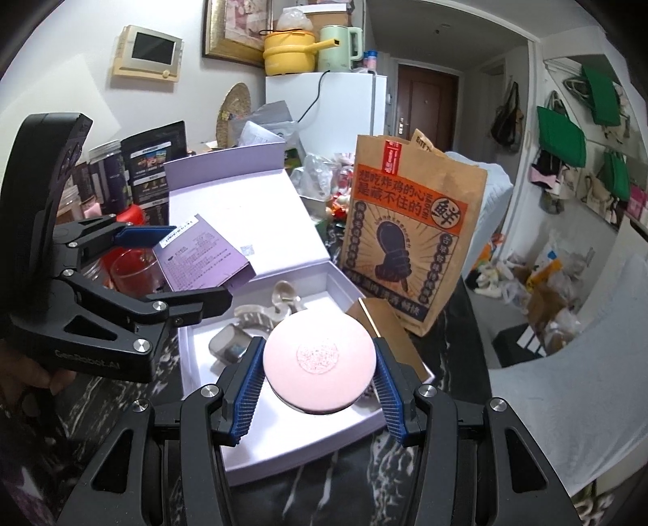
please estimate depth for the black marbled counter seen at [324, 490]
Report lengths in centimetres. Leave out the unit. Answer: 16.5
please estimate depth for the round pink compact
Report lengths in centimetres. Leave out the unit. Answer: 10.1
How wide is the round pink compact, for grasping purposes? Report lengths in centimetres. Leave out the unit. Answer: 4.8
